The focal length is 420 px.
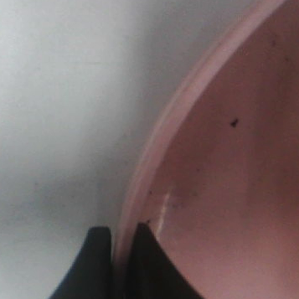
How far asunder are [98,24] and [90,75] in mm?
13

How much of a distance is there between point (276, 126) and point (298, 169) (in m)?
0.02

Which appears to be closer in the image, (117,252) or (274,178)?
(117,252)

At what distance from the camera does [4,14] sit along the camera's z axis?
10.1 cm

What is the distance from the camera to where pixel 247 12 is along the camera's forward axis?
0.12m

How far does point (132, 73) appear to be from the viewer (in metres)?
0.11

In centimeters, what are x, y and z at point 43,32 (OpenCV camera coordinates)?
(-2.7, -3.0, 10.5)

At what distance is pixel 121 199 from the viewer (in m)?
0.13

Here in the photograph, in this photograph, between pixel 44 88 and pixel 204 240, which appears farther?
pixel 204 240

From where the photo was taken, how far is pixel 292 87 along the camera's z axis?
0.408 ft

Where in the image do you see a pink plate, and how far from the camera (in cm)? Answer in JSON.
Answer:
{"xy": [234, 170], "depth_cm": 12.8}

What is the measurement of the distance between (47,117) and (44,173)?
0.055 feet

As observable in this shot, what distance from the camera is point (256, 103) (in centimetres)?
12.3

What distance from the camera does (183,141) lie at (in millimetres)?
120

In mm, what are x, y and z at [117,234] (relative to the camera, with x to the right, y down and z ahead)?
(-9, 23, 113)

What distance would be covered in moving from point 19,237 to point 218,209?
0.06 m

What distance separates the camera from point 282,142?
129 mm
